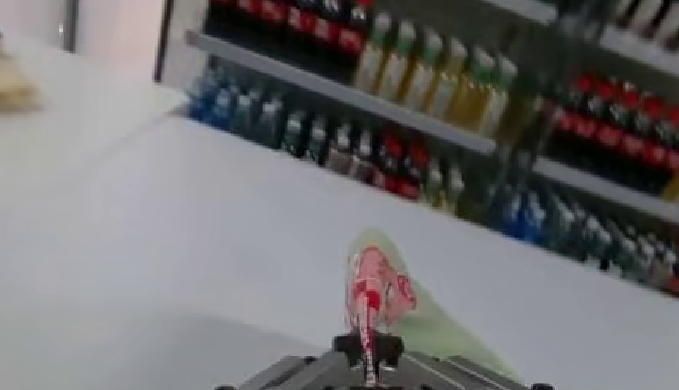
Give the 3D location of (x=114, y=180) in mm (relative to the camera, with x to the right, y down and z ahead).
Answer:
(-195, -12, 418)

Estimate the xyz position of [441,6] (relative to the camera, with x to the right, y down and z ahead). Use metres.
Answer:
(0.303, -0.560, 1.462)

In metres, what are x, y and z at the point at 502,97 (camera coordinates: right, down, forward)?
(0.436, -0.260, 1.295)

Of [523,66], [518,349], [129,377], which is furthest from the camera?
[523,66]

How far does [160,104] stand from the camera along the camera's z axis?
0.588 m

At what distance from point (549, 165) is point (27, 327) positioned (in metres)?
1.287

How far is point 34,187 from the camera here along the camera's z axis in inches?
14.80

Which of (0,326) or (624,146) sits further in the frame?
(624,146)

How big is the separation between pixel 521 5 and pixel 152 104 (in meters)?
0.969

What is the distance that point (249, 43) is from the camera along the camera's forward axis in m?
1.262

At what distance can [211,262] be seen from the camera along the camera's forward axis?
0.368 metres

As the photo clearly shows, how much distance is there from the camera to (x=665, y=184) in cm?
137.6

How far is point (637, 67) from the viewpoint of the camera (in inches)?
58.07

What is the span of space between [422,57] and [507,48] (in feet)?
1.242

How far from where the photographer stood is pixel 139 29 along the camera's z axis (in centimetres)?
186.4

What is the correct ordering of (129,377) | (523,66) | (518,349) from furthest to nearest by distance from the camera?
(523,66) → (518,349) → (129,377)

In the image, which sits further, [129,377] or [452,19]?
[452,19]

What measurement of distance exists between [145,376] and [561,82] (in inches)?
45.94

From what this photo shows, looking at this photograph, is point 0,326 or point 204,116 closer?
point 0,326

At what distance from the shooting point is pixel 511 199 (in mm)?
1263

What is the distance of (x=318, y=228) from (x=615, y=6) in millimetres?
1018

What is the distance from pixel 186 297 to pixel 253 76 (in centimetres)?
126.1

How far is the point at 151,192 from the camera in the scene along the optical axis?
421 millimetres
